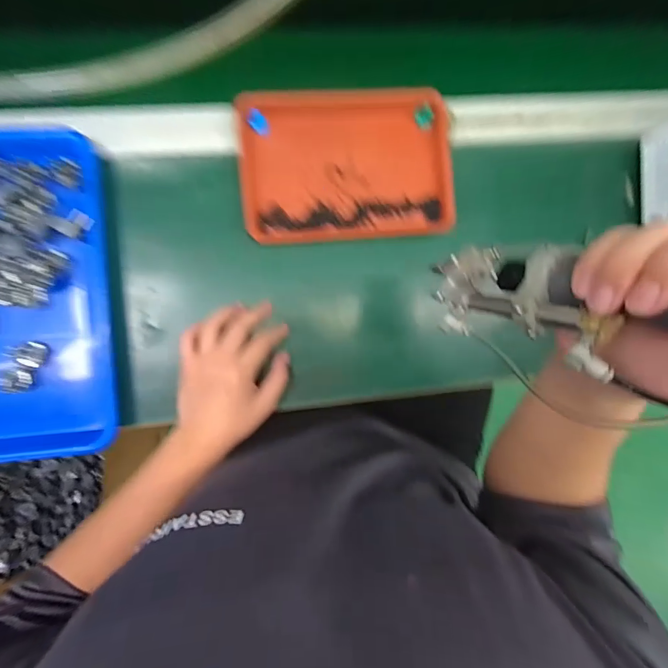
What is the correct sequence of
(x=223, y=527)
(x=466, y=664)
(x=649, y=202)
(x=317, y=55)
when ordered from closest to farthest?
(x=466, y=664) → (x=223, y=527) → (x=649, y=202) → (x=317, y=55)

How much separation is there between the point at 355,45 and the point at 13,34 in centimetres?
147.8

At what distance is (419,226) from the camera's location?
46.5 centimetres

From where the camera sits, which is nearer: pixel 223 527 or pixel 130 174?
pixel 223 527

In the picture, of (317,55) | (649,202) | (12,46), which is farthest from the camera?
(12,46)

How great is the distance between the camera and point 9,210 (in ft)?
1.291

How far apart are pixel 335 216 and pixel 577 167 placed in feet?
1.080

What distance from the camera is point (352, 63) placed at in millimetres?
537

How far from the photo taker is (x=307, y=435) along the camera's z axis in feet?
1.561

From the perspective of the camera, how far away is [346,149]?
1.469 ft

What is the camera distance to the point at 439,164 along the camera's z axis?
45.0cm

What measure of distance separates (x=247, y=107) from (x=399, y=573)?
45.2cm

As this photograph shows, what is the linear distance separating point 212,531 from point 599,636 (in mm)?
248

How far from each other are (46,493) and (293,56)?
103.5 centimetres

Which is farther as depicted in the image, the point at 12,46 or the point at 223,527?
the point at 12,46

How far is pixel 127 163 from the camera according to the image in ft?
1.406

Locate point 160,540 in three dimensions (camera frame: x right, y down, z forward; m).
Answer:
(-0.120, 0.143, 0.270)

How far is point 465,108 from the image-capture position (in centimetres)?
49.1

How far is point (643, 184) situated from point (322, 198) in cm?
40.0

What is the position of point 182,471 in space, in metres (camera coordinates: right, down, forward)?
(-0.148, 0.134, 0.378)

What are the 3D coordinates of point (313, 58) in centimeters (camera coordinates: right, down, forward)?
(-2.8, -37.4, 52.7)

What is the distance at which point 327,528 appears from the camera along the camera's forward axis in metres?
0.278
